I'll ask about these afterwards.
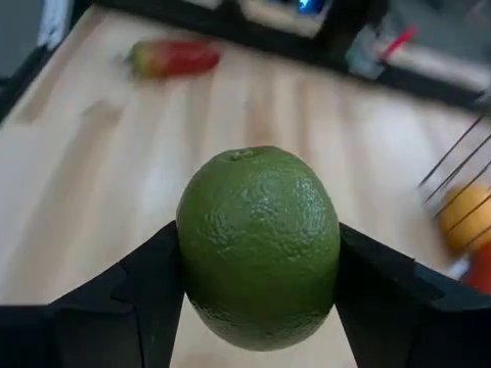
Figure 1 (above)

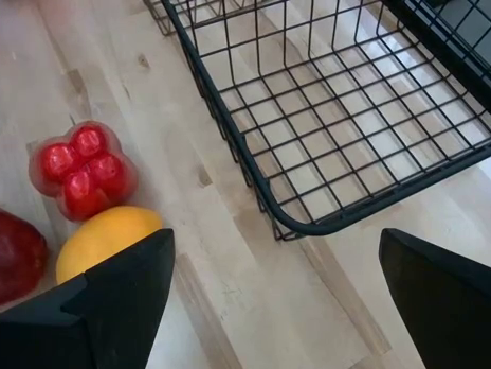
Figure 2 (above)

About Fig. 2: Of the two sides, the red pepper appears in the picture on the left.
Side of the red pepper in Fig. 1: left.
